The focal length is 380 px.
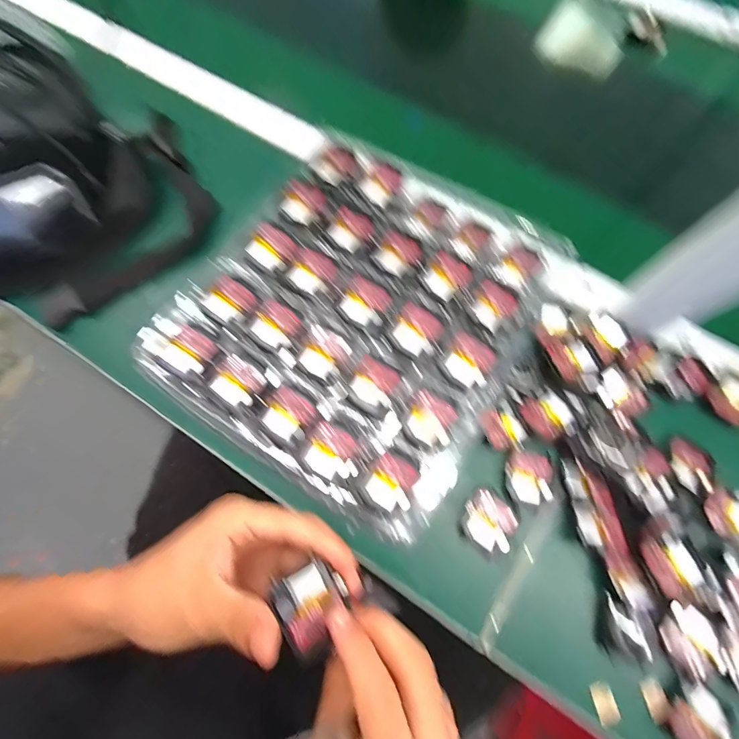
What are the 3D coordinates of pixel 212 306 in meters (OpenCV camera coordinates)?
(-0.132, -0.053, 0.318)

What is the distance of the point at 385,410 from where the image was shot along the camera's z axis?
29.7 cm

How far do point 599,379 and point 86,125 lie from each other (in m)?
0.525

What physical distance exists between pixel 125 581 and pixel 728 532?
1.424ft

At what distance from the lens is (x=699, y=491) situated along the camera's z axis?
1.027 ft

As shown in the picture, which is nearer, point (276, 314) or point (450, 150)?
point (276, 314)

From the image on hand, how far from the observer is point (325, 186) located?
0.356 meters

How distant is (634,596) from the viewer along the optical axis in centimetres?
29.0

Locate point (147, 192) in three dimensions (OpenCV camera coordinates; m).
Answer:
(-0.223, -0.178, 0.381)

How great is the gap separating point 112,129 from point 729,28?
2.469 ft

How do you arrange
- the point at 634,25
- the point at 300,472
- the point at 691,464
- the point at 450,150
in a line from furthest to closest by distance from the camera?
the point at 450,150 > the point at 634,25 > the point at 691,464 > the point at 300,472

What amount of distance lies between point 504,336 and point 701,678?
0.956 ft

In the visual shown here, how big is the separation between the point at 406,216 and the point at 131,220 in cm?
27.4

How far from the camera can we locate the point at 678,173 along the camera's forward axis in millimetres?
576

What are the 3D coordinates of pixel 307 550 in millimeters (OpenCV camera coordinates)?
(-35, 103, 216)

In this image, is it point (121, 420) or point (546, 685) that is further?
point (121, 420)

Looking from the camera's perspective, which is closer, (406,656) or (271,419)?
(406,656)

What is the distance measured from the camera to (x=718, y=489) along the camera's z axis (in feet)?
1.030

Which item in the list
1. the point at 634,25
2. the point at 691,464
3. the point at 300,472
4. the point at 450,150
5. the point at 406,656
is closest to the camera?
the point at 406,656

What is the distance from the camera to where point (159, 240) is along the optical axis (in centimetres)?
38.9

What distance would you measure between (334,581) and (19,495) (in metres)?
0.580

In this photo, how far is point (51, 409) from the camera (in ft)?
1.827

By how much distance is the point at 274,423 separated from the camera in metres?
0.293
